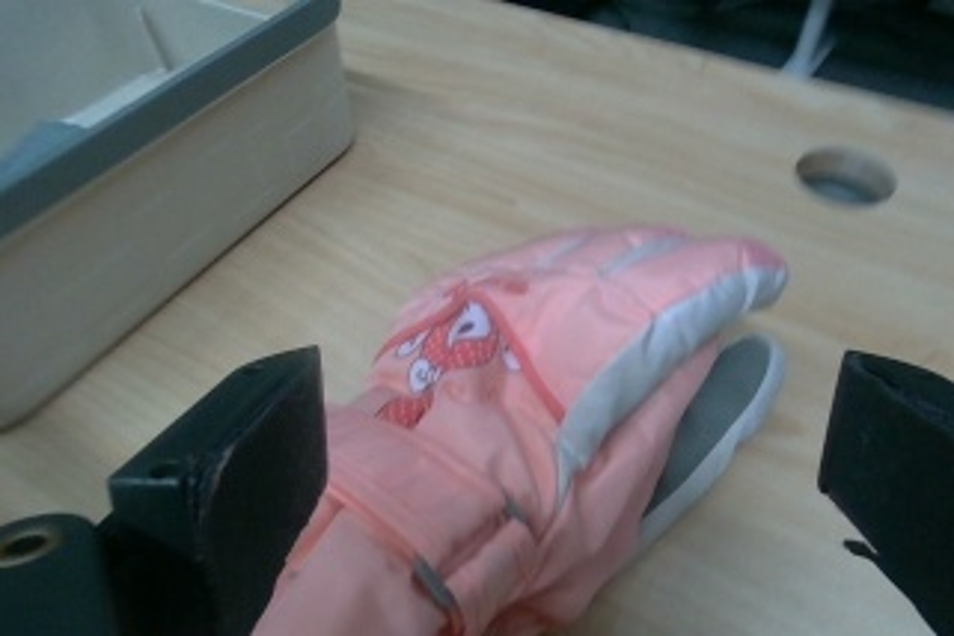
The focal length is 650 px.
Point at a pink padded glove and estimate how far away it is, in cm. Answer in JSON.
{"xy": [551, 378], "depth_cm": 16.7}
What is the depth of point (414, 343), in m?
0.188
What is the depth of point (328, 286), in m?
0.302
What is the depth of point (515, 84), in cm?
40.6
